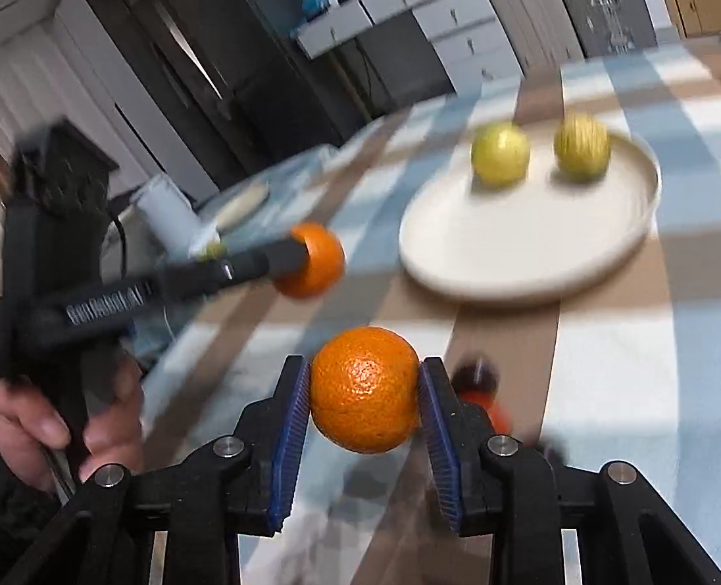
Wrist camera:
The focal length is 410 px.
What margin of depth does the point at (525, 46) have over the point at (649, 177), in centimeters?
132
Where along the depth axis is the point at (302, 52), counting from the camera, in centimeters?
217
Depth difference? the point at (250, 66) vs. the point at (479, 575). [centimeters]
213
Say how far the point at (302, 52) is from the point at (151, 138). [centimeters]
193
Estimate the distance between the camera and the point at (400, 332). [centimeters]
28
What's the 3D distance the point at (400, 332) to the point at (525, 46), in centimeters?
189
Give an estimate of the distance between the point at (649, 177) and the point at (250, 66). [centimeters]
264
